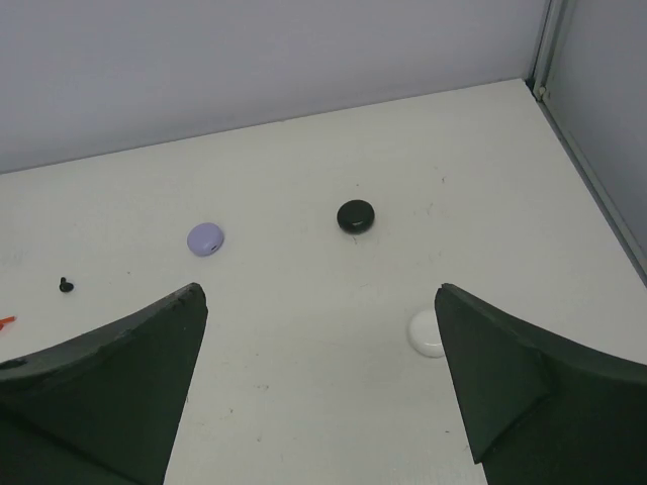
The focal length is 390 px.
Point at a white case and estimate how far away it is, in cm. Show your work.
Pixel: (425, 334)
Endpoints: (419, 312), (429, 357)
Span in the image = √((429 − 419)² + (357 − 312)²) = 46 px
Real span ≈ 4.6 cm
Distance from the camera = focal length × real span / span in the image = 390 × 4.6 / 46 = 39.0 cm
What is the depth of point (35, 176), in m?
0.748
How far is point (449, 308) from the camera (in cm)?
13.5
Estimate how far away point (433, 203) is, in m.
0.513
